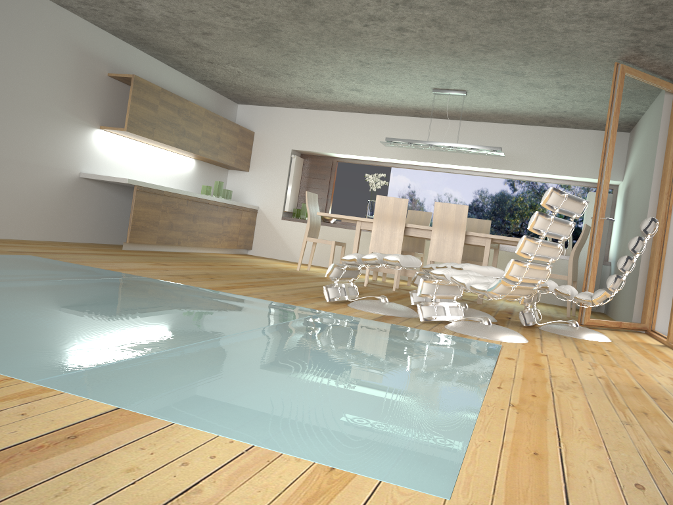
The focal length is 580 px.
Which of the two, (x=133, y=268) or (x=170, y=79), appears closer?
(x=133, y=268)

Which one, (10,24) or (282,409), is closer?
(282,409)

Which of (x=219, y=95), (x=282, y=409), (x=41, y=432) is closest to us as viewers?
(x=41, y=432)

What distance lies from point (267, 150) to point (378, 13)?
478 cm

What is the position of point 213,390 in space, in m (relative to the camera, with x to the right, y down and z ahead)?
(-0.36, 0.45, 1.71)

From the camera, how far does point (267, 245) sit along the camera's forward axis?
9.44 meters

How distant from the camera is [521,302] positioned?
15.1ft

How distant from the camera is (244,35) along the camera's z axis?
20.1ft

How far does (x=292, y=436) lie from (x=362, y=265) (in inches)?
115

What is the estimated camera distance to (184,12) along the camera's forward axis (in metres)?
5.68

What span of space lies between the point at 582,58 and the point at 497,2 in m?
1.39

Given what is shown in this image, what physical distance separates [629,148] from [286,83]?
14.4 ft

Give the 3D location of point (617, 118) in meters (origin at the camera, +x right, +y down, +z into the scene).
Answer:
(2.54, -1.05, 5.27)

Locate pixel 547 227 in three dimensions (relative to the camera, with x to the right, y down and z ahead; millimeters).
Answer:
(1279, -48, 3538)

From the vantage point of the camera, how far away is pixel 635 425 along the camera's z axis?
79.6 inches

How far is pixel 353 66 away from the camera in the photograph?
21.9ft

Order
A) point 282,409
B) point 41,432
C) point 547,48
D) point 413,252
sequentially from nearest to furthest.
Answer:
point 41,432
point 282,409
point 547,48
point 413,252

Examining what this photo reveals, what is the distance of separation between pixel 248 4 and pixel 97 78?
2.43 m

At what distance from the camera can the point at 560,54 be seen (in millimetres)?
5345

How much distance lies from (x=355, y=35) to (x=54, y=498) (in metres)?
5.26

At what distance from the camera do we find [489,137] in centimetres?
842

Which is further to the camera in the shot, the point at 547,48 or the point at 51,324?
the point at 547,48

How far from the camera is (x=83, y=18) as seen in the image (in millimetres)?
6322
